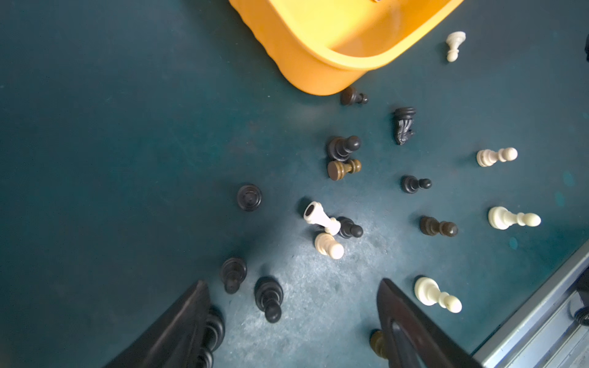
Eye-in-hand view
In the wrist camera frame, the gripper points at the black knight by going up.
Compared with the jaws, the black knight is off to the right.
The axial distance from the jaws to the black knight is 12.4 centimeters.
